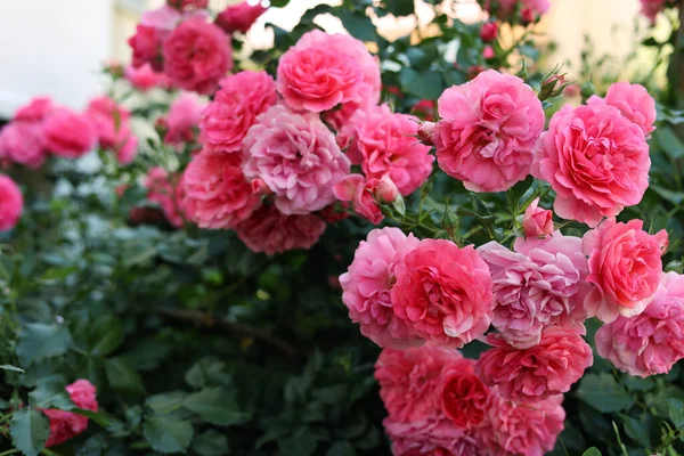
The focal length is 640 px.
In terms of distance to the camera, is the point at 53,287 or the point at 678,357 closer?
the point at 678,357

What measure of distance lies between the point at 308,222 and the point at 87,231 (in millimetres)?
977

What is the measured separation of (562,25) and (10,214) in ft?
12.4

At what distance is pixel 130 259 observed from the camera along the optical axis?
112cm

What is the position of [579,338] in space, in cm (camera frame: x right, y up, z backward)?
(20, -9, -54)

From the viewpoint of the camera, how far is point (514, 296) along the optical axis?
1.62 feet

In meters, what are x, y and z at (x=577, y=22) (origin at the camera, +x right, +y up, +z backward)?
(1.52, 1.33, -4.12)

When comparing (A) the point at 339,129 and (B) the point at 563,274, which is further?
(A) the point at 339,129

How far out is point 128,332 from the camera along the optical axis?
112 cm

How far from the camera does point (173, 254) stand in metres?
1.12

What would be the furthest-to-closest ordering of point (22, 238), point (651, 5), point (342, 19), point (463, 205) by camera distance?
point (22, 238) > point (651, 5) > point (342, 19) > point (463, 205)

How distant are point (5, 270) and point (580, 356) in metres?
0.79

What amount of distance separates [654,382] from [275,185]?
1.69 feet

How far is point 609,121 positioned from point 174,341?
0.90 meters

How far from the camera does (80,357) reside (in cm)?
90

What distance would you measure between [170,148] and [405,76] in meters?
0.69

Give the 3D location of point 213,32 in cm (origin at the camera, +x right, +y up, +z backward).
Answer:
(-18, 28, -90)

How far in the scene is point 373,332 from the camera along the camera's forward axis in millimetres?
561

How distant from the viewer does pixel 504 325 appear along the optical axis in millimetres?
506

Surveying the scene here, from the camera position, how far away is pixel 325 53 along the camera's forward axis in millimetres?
683

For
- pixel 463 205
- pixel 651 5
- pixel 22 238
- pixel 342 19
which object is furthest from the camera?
pixel 22 238

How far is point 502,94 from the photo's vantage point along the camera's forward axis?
0.51 metres

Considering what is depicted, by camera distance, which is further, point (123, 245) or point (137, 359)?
point (123, 245)
